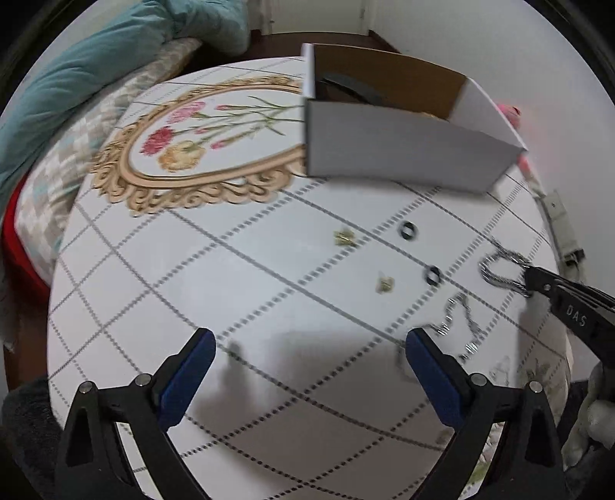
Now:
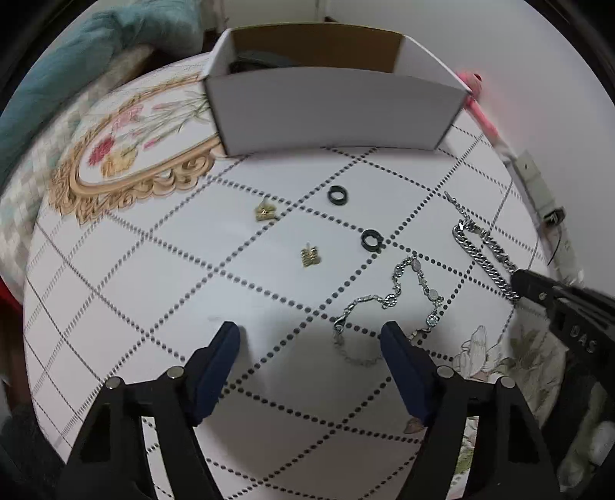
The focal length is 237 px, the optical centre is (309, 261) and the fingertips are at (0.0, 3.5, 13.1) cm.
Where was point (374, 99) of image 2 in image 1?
[450, 149]
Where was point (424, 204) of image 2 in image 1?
[476, 247]
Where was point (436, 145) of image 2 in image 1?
[486, 189]
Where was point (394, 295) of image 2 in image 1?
[447, 325]
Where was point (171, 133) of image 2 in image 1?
[242, 138]
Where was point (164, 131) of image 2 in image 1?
[233, 135]
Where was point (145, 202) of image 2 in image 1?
[214, 206]
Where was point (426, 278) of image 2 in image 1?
[471, 312]
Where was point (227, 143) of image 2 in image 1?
[311, 163]
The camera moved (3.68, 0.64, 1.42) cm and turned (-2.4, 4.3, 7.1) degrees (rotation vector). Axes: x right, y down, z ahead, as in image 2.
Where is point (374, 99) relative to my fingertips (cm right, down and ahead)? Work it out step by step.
In image 1: (450, 149)
Lens distortion: too large to triangulate
Estimated depth ≈ 12.1 cm
Right of the camera ≈ 4.2 cm
Down from the camera ≈ -10.3 cm
From the fingertips = (right, down, depth) - fingertips = (4.2, -10.3, 12.1) - (0.0, 3.5, 13.1) = (4.2, -13.8, -1.0) cm
Would closing now pinch that exact spot? no
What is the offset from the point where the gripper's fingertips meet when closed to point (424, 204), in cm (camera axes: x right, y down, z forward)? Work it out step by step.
In image 1: (476, 247)
Lens distortion: too large to triangulate
Estimated depth ≈ 15.4 cm
Right of the camera ≈ 8.4 cm
Down from the camera ≈ -4.2 cm
From the fingertips = (right, down, depth) - fingertips = (8.4, -4.2, 15.4) - (0.0, 3.5, 13.1) = (8.4, -7.7, 2.3) cm
Would closing now pinch that exact spot? no
